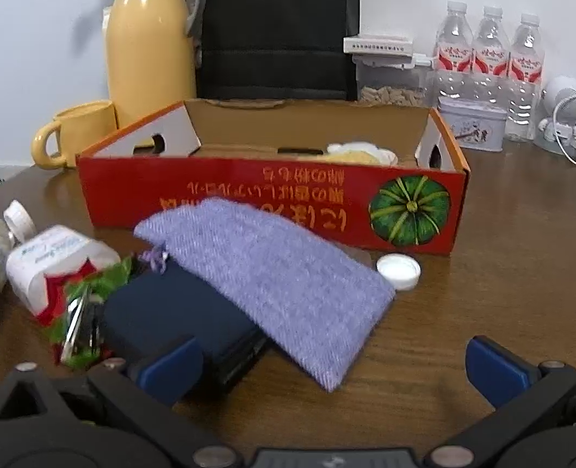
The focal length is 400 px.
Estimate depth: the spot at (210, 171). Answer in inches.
11.8 in

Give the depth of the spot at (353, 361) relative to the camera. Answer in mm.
211 mm

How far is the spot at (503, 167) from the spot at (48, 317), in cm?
52.4 cm

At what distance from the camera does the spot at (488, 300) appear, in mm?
248 mm

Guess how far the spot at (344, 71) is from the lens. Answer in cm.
57.6 cm

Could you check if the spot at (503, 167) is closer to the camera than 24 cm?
no

